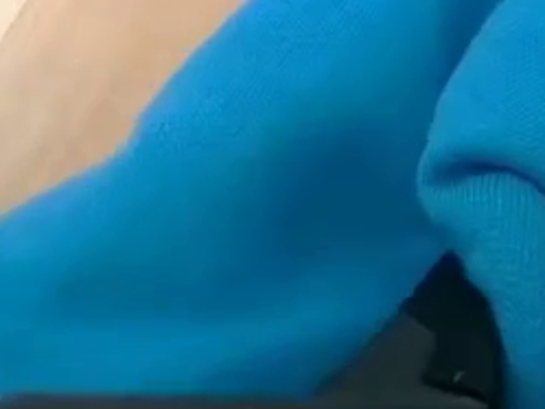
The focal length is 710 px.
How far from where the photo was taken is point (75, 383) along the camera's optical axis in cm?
10.1

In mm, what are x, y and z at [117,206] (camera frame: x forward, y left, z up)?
(99, 19, 0)

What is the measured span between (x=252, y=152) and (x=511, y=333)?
0.132 ft

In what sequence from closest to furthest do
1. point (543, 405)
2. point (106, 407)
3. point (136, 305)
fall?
point (106, 407) → point (543, 405) → point (136, 305)

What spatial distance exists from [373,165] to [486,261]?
0.02 meters

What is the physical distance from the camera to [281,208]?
97 millimetres

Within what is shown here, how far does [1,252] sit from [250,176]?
0.04 meters

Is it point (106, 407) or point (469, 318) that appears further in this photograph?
point (469, 318)

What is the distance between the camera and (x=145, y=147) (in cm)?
9.8

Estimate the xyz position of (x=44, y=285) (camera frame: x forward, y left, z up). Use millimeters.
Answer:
(102, 28, -10)

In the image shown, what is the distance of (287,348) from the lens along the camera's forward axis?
0.10m

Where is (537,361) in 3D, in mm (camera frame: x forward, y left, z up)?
(73, -28, -17)

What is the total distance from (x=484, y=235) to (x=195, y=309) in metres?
0.04

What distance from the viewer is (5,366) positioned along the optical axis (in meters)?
0.10

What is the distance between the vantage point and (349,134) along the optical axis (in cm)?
9.4

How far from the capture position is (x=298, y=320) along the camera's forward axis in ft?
0.32

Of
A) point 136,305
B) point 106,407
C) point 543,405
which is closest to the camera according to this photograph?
point 106,407

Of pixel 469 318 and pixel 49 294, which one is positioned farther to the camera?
pixel 49 294

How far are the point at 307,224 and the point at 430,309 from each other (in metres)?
0.03

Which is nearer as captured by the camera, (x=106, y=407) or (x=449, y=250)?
(x=106, y=407)

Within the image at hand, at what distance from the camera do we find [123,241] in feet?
0.33

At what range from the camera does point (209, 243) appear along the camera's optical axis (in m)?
0.10
